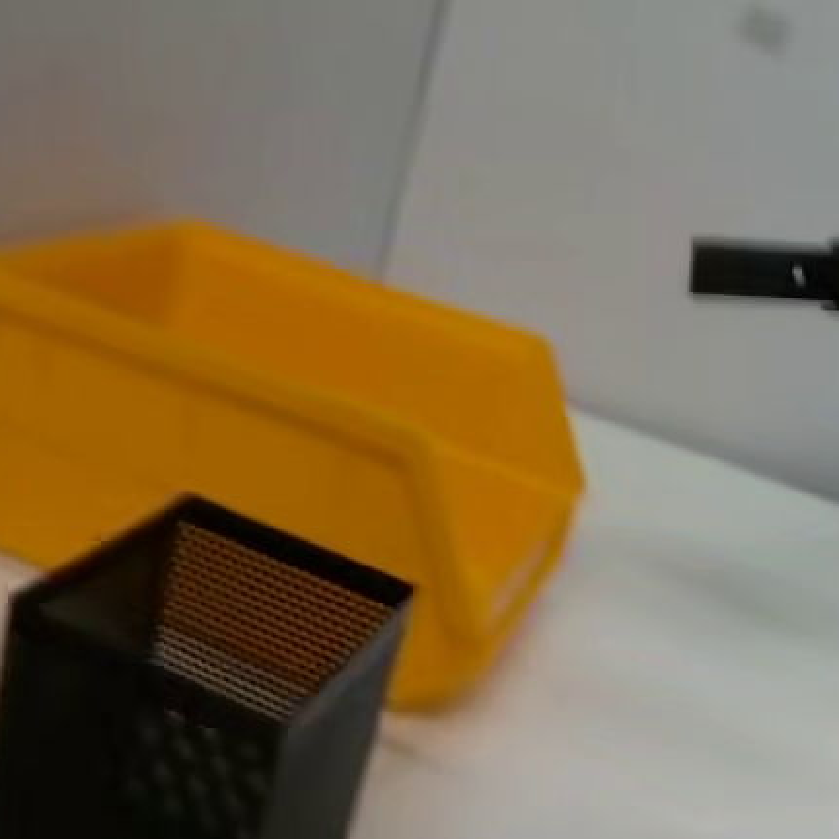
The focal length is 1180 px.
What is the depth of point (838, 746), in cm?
47.9
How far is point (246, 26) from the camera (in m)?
0.570
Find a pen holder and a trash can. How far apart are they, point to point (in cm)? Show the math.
Pen holder: at (185, 699), depth ≈ 25.1 cm
Trash can: at (273, 435), depth ≈ 40.5 cm
Gap in the image plane ≈ 5.0 cm
Depth gap = 40.5 − 25.1 = 15.4 cm
Distance = √(gap in the image plane² + depth gap²) = √(5.0² + 15.4²) = 16.2 cm
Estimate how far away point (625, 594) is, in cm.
55.4
